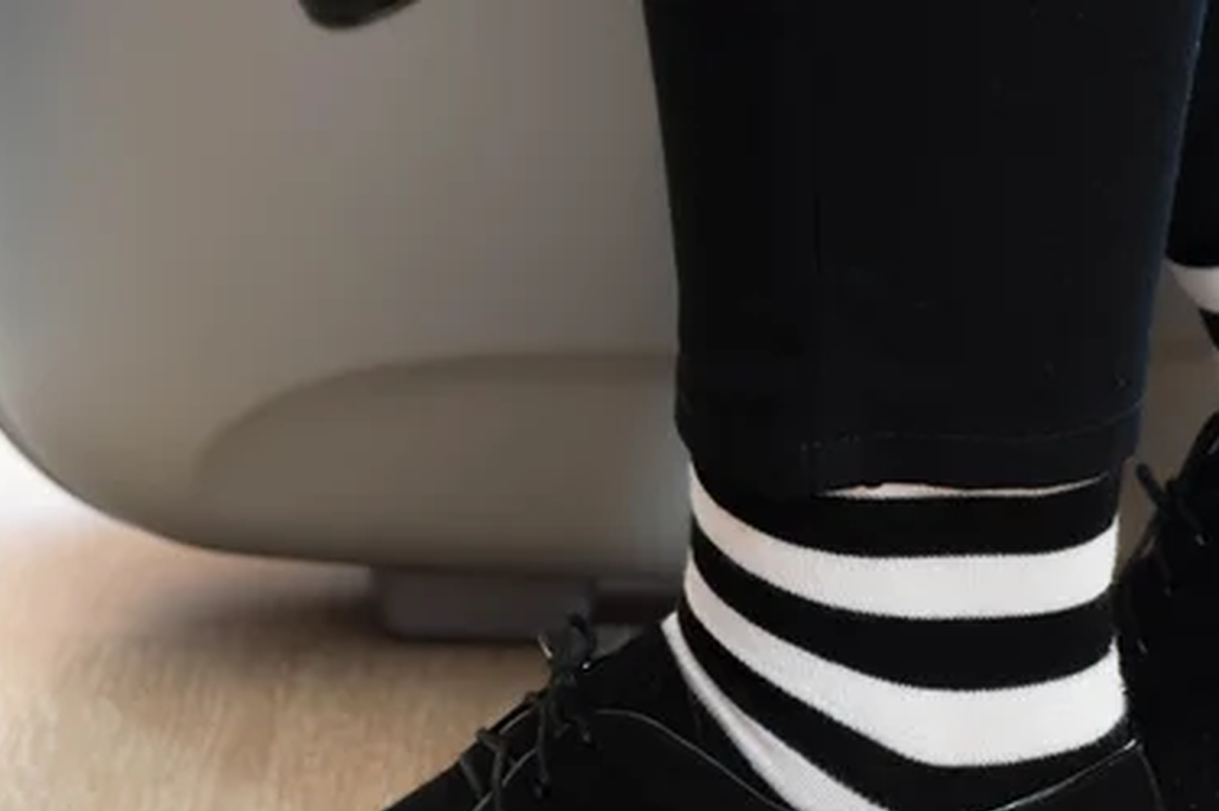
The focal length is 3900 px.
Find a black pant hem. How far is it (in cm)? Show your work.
Pixel: (902, 455)
Opposite edges: (692, 459), (1133, 449)
Span in pixels = sqrt((1133 - 692)^2 + (459 - 449)^2) = 441 px
Actual span: about 9.3 cm
Depth = focal length * actual span / span in pixels = 3900 * 9.3 / 441 = 82.2 cm
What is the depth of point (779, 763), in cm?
88.2
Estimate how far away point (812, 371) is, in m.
0.81
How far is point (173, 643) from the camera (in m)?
1.27
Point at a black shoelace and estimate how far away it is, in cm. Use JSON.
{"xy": [546, 715], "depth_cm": 89.7}
